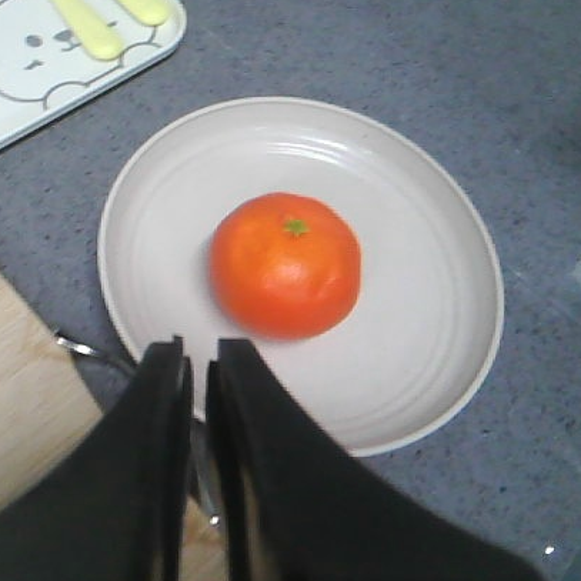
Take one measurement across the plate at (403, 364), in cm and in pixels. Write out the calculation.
Physical size ≈ 20.0 cm
Edges: (102, 219), (501, 319)
Apparent size = √((501 − 102)² + (319 − 219)²) = 411 px
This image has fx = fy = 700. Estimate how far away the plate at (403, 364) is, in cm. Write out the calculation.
Distance = focal length × physical size / apparent size = 700 × 20.0 / 411 = 34.1 cm
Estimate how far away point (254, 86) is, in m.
0.435
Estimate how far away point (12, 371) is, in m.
0.307
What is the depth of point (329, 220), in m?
0.322
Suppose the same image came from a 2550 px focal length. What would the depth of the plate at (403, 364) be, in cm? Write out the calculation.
Distance = focal length × physical size / apparent size = 2550 × 20.0 / 411 = 124.1 cm
